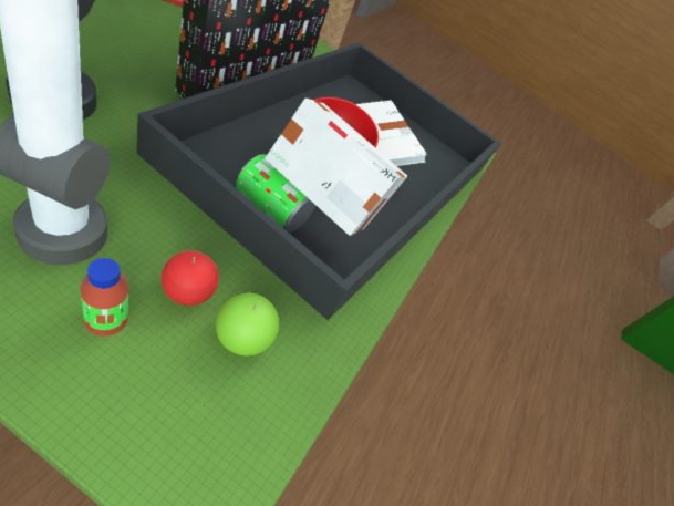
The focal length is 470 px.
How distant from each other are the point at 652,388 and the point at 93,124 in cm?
233.4

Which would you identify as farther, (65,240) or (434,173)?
(434,173)

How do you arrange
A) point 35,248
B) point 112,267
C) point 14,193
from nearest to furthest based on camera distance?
point 112,267
point 35,248
point 14,193

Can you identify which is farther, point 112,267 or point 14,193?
point 14,193

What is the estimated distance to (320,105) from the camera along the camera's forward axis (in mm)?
673

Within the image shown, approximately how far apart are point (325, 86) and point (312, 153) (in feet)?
1.495

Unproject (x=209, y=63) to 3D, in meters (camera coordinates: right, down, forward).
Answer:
(-0.218, -0.324, 0.799)

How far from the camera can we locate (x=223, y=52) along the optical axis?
805 millimetres

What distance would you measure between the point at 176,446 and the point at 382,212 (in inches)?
20.22

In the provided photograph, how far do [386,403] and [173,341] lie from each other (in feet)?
3.713

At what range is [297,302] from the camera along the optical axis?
0.655 m

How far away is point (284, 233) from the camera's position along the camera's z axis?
2.057ft

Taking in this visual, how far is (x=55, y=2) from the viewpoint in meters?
0.375

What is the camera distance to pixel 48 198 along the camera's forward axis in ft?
1.676

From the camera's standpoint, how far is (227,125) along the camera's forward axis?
845 millimetres

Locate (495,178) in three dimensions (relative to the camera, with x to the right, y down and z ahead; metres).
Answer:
(0.918, -0.431, 2.711)

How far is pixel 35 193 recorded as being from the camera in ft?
1.664
